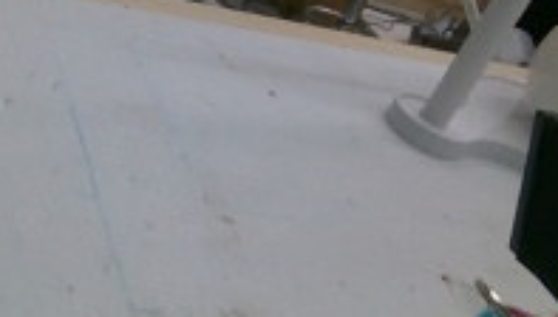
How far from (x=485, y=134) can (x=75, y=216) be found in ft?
1.06

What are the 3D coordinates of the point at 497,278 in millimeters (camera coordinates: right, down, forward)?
(109, 61, 350)

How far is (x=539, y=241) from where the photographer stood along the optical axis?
0.10 meters

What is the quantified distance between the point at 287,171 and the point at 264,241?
0.07 meters

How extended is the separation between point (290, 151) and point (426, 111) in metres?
0.13

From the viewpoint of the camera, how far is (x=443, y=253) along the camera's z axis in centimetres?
34.7

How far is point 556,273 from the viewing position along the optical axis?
0.10m

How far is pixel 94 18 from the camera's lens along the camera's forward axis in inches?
15.49

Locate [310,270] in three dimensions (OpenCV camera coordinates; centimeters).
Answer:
(1.2, 4.9, 28.9)

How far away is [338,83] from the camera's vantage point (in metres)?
0.47

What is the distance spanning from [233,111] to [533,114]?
0.27 meters

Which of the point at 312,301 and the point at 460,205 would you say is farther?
the point at 460,205

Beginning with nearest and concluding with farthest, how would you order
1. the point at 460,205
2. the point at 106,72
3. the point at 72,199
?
the point at 72,199, the point at 106,72, the point at 460,205

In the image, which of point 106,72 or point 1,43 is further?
point 106,72

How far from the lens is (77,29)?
1.220 feet

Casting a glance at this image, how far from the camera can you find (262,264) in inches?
10.90

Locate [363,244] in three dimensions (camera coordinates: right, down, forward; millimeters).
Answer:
(40, 42, 323)

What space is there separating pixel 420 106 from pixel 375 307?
0.694 ft

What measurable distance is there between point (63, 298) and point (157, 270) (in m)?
0.04

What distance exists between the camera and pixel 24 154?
26.1cm

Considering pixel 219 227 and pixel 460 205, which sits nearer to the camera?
pixel 219 227

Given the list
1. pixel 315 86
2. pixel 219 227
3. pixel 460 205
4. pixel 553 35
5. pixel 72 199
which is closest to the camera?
pixel 72 199

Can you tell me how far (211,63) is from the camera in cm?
41.1
